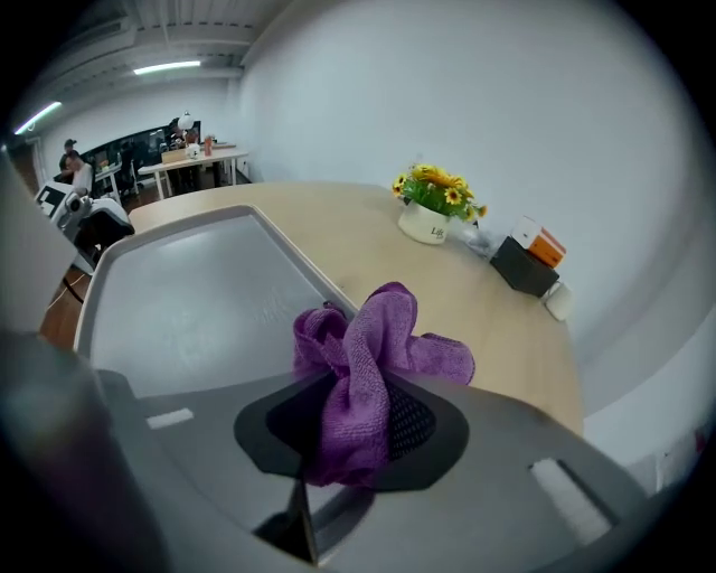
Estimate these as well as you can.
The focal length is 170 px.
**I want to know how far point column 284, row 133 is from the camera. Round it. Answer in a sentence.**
The camera sees point column 284, row 133 at a depth of 126cm.

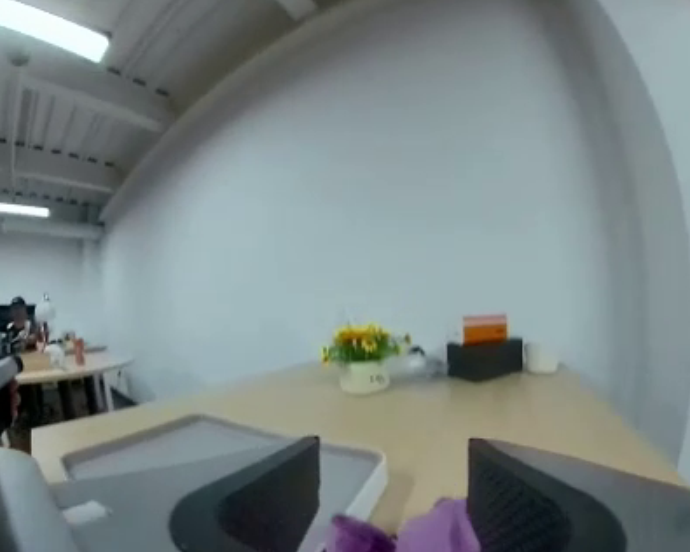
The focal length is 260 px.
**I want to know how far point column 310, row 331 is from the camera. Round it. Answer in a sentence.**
The camera sees point column 310, row 331 at a depth of 117cm.

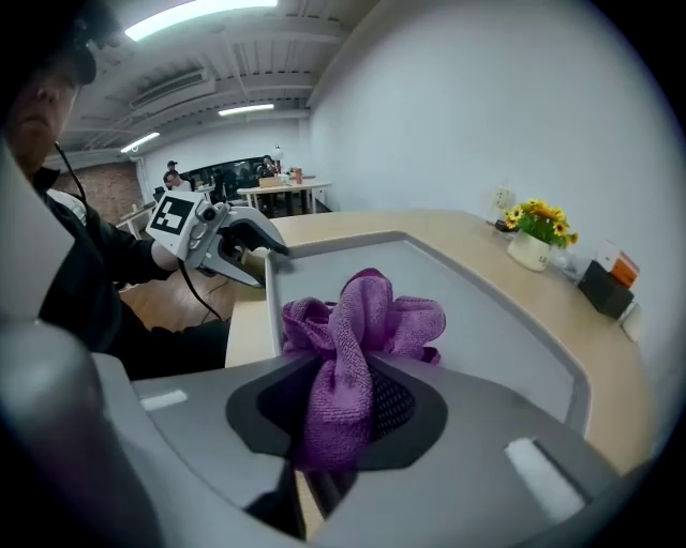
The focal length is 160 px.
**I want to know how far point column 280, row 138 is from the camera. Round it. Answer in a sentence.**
The camera sees point column 280, row 138 at a depth of 346cm.

